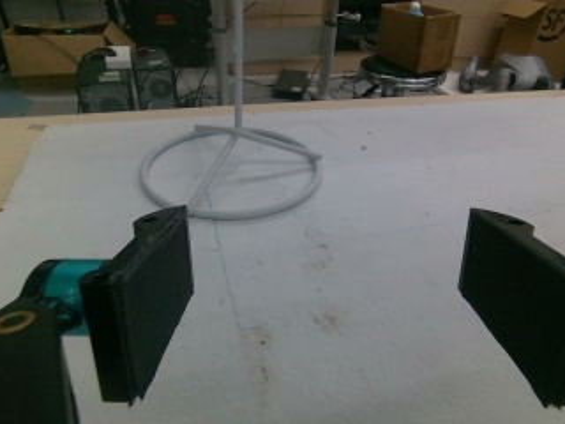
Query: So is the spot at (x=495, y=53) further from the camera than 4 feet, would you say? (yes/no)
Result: yes
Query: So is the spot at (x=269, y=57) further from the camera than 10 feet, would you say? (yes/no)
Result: no
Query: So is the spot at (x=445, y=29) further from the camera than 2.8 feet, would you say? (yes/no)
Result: yes
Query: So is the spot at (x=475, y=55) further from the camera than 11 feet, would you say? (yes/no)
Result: no
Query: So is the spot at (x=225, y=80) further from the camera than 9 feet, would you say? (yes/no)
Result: no
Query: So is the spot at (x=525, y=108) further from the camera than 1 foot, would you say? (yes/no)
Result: yes
